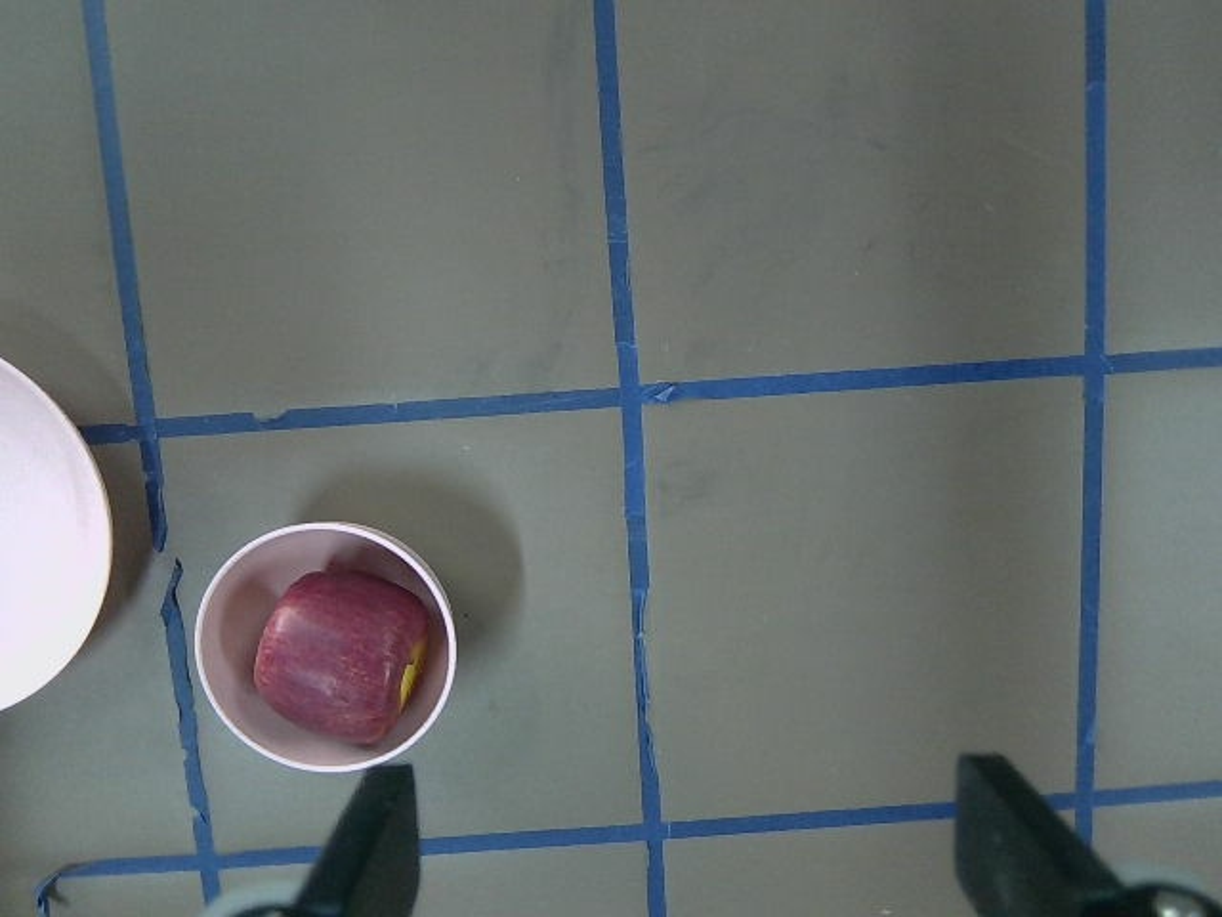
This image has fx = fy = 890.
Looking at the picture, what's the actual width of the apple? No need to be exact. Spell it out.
seven centimetres
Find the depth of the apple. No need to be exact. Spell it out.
thirty-nine centimetres
